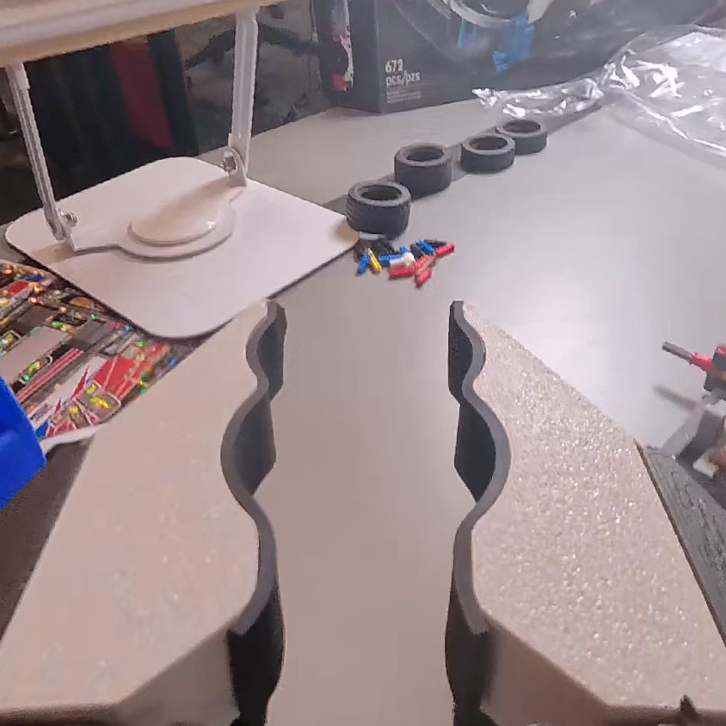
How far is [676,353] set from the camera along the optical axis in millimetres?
341

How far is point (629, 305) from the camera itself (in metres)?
0.402

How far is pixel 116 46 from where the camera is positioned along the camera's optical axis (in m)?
2.095

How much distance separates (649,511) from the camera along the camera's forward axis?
0.084m

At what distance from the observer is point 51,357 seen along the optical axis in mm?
392

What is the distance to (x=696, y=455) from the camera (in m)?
0.306

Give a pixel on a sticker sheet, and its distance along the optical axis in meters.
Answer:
[70, 353], 0.395 meters

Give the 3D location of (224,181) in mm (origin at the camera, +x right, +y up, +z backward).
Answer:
(-107, 139, -536)

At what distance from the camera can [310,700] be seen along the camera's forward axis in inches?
9.34

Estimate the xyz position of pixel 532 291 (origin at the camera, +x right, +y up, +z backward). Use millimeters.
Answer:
(101, 43, -418)

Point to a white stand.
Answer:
(169, 246)

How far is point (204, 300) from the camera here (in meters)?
0.422
